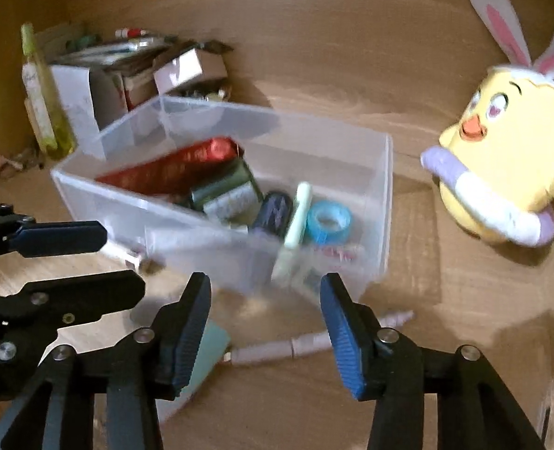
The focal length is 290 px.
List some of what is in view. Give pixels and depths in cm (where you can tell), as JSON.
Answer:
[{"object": "blue tape roll", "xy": [329, 223], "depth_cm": 24.5}, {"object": "clear plastic bin", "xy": [383, 199]}, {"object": "red box", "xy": [176, 169], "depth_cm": 22.5}, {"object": "pale pink pen", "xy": [306, 346], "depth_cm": 17.3}]

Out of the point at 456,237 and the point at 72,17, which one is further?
the point at 72,17

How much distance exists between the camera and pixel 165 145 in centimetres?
32.0

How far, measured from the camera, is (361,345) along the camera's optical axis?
76 millimetres

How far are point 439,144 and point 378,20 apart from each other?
178 mm

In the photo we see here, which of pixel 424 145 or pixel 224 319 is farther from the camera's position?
pixel 424 145

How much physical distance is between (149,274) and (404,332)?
205mm

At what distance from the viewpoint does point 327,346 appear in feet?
0.577

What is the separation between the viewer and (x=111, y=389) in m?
0.053

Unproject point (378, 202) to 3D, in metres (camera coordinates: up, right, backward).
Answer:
(0.016, 0.075, -0.203)

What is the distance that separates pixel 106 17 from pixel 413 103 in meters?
0.507

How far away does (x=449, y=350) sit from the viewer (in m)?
0.174

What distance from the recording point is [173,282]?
21.4 cm

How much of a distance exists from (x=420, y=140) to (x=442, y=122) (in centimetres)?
4.0

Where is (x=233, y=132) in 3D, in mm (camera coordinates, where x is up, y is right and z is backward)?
(99, -45, -293)

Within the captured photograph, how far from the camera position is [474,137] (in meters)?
0.207

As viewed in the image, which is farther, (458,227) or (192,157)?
(458,227)

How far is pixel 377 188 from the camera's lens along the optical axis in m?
0.222
